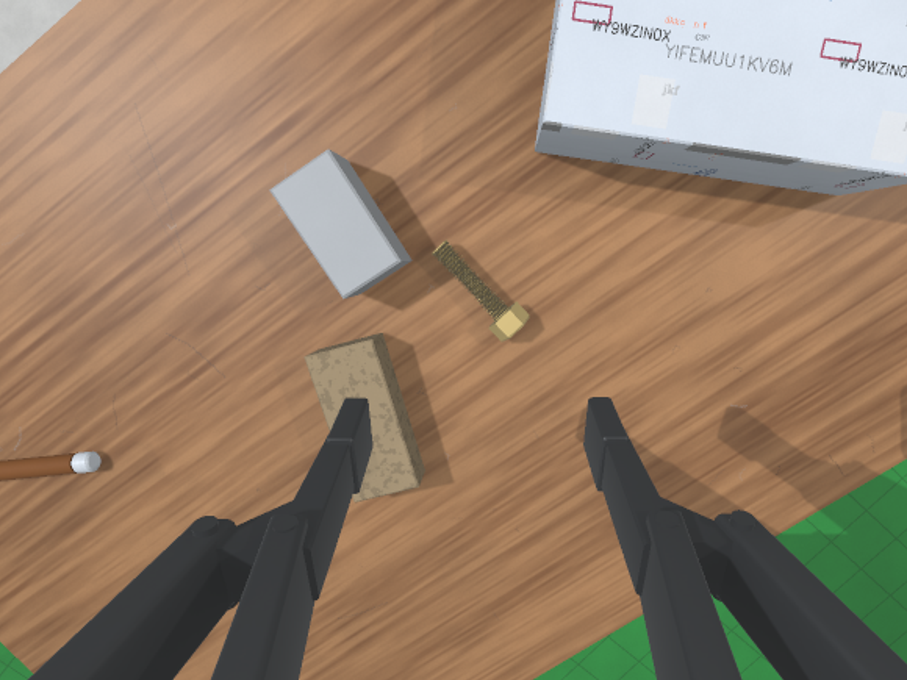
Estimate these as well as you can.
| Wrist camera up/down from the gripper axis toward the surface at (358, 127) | up |
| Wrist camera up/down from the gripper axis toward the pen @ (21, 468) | down |
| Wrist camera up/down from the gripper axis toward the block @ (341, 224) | up |
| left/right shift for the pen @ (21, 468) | left by 23 cm |
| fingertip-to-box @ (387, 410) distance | 10 cm |
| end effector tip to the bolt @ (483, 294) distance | 10 cm |
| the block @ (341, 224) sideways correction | left by 6 cm |
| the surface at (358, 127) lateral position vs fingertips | left by 5 cm |
